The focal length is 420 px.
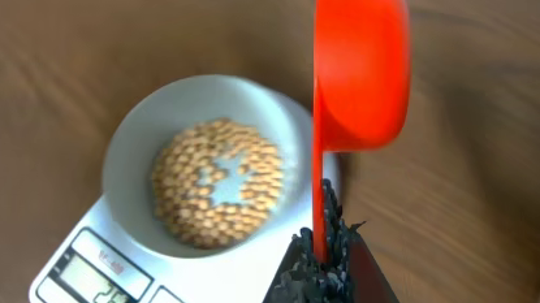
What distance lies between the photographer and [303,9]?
15.75 inches

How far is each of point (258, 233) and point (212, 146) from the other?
0.230 feet

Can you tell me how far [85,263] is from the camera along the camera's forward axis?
12.48 inches

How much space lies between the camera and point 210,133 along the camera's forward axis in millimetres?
309

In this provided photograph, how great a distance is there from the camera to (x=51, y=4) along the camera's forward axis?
434 mm

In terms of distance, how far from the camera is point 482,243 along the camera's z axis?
1.005ft

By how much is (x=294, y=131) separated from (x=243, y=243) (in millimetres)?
73

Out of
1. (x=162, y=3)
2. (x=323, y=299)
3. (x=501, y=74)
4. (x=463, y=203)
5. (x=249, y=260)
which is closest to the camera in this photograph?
(x=323, y=299)

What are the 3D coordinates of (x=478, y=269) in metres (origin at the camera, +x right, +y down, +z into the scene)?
(0.153, 0.087, 0.301)

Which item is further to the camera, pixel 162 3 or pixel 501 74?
pixel 162 3

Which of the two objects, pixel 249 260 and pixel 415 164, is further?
pixel 415 164

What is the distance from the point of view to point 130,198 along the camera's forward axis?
0.922 feet

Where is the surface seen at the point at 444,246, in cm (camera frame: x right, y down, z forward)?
(13.1, 7.1, 30.9)

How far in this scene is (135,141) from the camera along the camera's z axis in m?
0.292

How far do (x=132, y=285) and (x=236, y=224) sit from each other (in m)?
0.086

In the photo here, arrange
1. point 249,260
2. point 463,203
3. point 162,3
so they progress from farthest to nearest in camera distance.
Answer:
point 162,3
point 463,203
point 249,260

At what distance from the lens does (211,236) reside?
11.29 inches

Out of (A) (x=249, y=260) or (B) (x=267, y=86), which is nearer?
(A) (x=249, y=260)

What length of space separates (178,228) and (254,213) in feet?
0.165

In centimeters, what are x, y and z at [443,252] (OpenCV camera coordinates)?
(12.9, 7.5, 30.8)

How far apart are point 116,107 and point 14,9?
166 mm

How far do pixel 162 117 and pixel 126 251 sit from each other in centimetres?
9.8

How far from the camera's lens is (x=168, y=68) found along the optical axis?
1.286 ft
